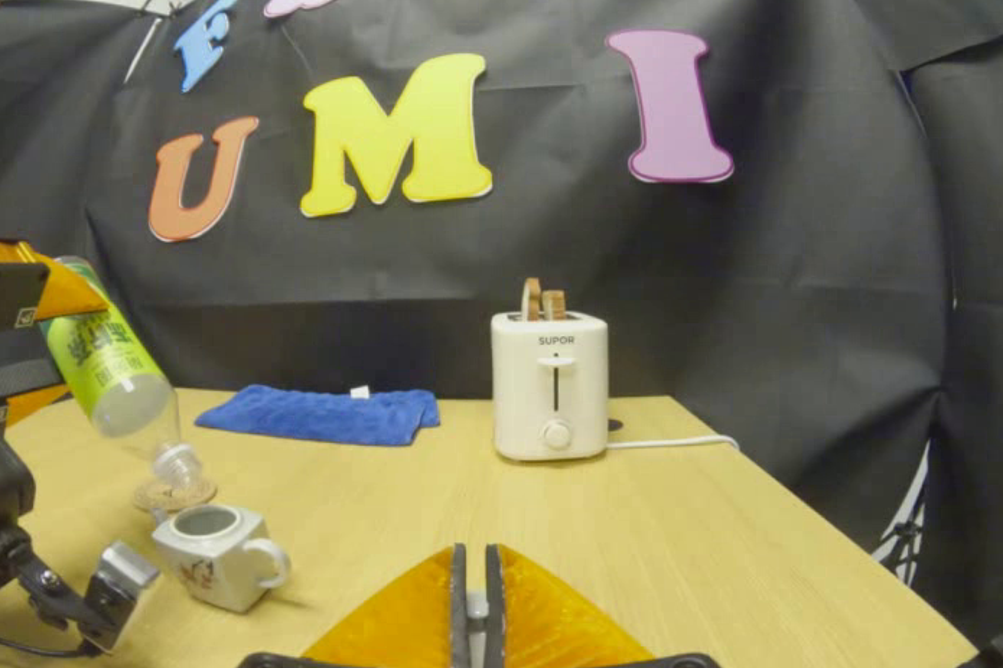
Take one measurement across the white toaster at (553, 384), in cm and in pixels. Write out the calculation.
True size ≈ 12.2 cm
Endpoints: (492, 387), (607, 383)
Size in pixels = sqrt((607 - 492)^2 + (387 - 383)^2) = 115 px
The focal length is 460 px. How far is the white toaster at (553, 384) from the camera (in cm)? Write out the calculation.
Depth = focal length * true size / size in pixels = 460 * 12.2 / 115 = 48.8 cm
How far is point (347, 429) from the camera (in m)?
0.590
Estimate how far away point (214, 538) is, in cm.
20.2
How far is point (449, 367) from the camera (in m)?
0.749
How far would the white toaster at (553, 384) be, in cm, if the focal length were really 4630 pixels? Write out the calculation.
Depth = focal length * true size / size in pixels = 4630 * 12.2 / 115 = 491.2 cm
